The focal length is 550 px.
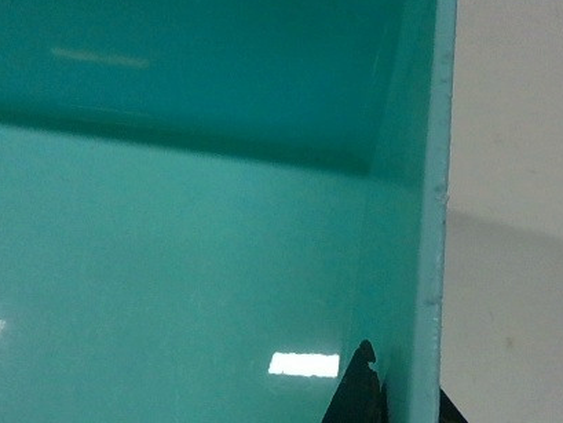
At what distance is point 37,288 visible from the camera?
0.188 meters

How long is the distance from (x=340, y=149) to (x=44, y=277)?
0.109 metres

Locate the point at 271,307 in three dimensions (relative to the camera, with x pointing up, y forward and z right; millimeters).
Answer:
(-31, 179, -3)

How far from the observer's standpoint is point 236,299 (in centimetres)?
18.1

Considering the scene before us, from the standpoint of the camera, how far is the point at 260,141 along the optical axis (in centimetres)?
20.5

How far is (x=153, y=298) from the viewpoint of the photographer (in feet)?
0.601

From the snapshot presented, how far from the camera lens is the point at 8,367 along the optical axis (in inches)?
7.01

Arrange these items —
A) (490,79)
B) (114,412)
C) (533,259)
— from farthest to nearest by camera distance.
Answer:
(490,79) → (533,259) → (114,412)

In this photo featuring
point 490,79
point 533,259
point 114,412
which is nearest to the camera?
point 114,412

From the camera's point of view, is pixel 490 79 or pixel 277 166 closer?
pixel 277 166

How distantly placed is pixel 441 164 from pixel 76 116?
0.172 meters

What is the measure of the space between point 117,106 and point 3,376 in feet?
0.326

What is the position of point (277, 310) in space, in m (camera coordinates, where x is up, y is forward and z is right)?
(-0.032, 0.178, -0.001)

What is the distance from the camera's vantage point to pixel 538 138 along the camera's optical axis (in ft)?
0.770

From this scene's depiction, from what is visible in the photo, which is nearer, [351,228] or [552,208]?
[351,228]

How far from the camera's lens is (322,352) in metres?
0.171

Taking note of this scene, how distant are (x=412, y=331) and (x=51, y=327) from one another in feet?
0.469

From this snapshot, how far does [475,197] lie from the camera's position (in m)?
0.217

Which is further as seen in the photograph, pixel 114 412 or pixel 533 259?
pixel 533 259

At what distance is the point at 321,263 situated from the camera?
182mm

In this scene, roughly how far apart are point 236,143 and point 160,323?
0.226 ft

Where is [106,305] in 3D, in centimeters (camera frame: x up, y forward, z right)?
(-3.1, 18.4, -5.6)
